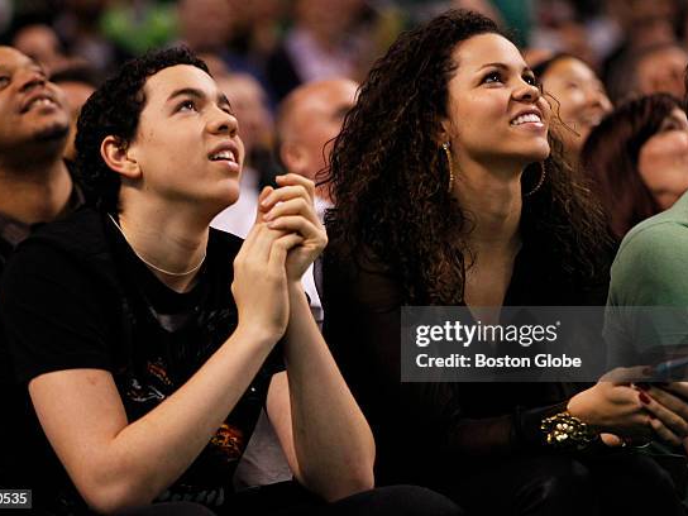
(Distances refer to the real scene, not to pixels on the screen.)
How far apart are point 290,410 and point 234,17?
9.07 m

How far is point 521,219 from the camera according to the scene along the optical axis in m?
5.67

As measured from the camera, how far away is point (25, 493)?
4337 millimetres

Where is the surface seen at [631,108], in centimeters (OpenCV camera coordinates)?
(79, -41, 726)

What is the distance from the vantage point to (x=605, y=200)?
7050 mm

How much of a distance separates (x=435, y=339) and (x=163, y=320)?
2.32 ft

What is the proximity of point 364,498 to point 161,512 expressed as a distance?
398mm

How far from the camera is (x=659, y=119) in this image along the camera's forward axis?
7.14 meters

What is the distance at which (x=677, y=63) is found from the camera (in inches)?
411

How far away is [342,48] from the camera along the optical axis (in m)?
13.5

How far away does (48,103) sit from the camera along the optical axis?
7039mm

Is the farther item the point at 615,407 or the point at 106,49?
the point at 106,49

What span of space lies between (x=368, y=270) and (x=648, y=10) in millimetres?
9611

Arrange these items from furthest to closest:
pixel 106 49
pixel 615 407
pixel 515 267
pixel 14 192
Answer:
pixel 106 49
pixel 14 192
pixel 515 267
pixel 615 407

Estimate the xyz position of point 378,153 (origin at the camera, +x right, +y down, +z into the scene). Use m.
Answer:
(0.07, -0.22, 5.53)

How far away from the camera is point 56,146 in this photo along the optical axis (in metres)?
7.02

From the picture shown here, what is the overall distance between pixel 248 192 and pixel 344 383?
4.81 metres

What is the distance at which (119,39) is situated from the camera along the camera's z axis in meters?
13.4

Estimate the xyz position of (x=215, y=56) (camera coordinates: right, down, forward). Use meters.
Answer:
(-0.62, -0.98, 12.82)

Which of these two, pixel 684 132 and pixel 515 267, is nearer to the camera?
pixel 515 267

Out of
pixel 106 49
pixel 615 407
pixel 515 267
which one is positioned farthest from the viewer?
pixel 106 49

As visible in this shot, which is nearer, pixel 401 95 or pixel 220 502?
pixel 220 502

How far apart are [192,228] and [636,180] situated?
256cm
